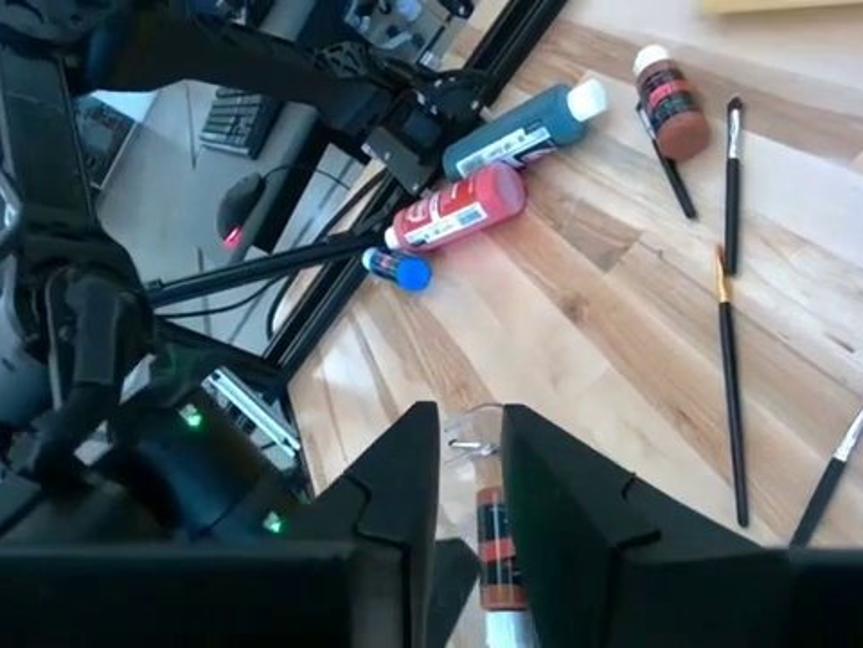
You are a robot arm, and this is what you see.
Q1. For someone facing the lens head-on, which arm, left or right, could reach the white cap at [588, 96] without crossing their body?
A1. left

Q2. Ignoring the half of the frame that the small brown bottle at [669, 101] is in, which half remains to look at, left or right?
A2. left

